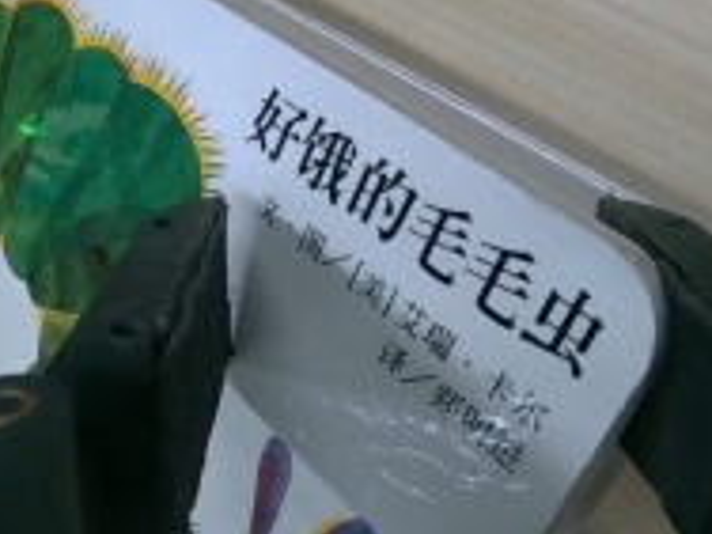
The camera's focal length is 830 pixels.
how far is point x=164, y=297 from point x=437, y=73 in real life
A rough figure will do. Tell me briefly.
The distance from point x=437, y=73 to point x=164, y=297 is 10 cm.
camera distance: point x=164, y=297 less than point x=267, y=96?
Yes
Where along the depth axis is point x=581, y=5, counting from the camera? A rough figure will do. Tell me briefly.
The picture puts point x=581, y=5 at a depth of 15 cm.
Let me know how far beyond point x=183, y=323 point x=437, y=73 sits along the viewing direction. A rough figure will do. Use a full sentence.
Relative to the camera, point x=437, y=73 is deeper than point x=183, y=323 by 8 cm.
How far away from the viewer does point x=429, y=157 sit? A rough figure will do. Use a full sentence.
In this image, the depth of point x=429, y=157 is roughly 9 cm.
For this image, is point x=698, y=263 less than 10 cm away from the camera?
Yes
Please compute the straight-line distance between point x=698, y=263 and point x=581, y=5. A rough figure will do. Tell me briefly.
The Euclidean distance from point x=698, y=263 to point x=581, y=5 measures 8 cm.
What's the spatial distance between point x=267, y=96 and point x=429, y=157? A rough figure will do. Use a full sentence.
The segment joining point x=267, y=96 and point x=429, y=157 has a length of 3 cm.
